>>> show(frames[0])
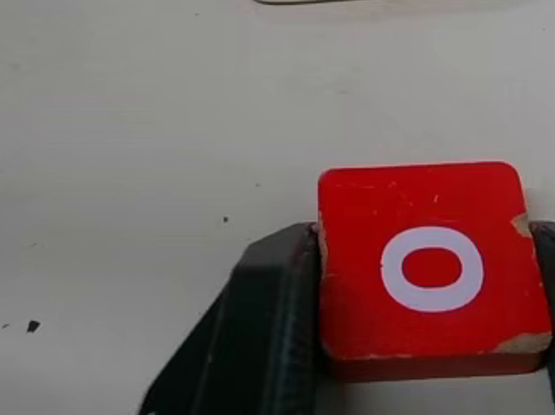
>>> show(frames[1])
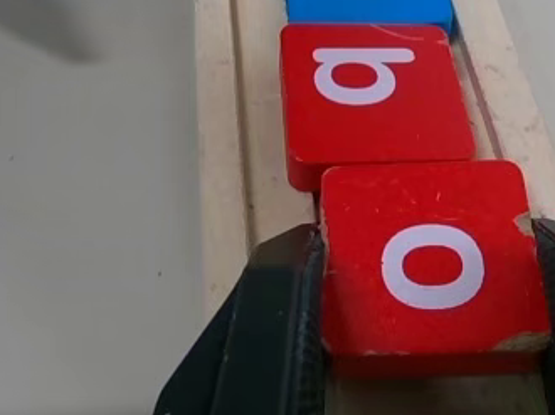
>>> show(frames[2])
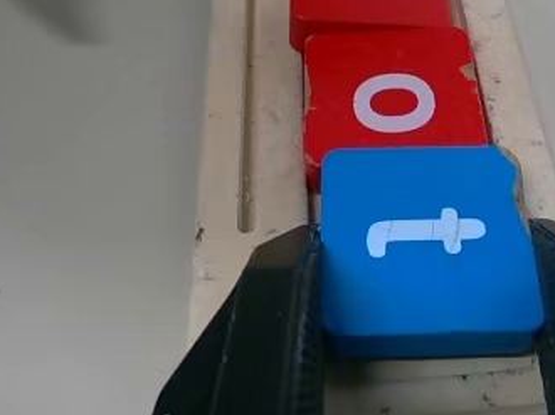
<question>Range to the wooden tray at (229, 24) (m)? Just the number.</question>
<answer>0.14</answer>
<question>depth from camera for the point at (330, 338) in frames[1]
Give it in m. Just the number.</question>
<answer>0.09</answer>
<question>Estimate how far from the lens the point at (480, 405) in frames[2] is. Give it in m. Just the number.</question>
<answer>0.09</answer>
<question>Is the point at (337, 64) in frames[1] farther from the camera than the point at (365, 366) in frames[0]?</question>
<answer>yes</answer>
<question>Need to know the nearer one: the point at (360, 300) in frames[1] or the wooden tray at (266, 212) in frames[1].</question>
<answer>point at (360, 300) in frames[1]</answer>
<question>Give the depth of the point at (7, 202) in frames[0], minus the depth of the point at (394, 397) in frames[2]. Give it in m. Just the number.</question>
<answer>0.02</answer>
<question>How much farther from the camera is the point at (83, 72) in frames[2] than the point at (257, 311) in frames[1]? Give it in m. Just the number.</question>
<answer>0.07</answer>
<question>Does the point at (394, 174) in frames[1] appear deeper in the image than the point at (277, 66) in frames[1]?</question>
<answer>no</answer>
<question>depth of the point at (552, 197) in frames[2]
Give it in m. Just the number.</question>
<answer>0.11</answer>
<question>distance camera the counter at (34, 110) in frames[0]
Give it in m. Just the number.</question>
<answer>0.13</answer>
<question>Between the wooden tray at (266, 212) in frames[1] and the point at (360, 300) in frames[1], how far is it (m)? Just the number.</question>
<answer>0.03</answer>
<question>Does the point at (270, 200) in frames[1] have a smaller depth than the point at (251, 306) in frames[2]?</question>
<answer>no</answer>
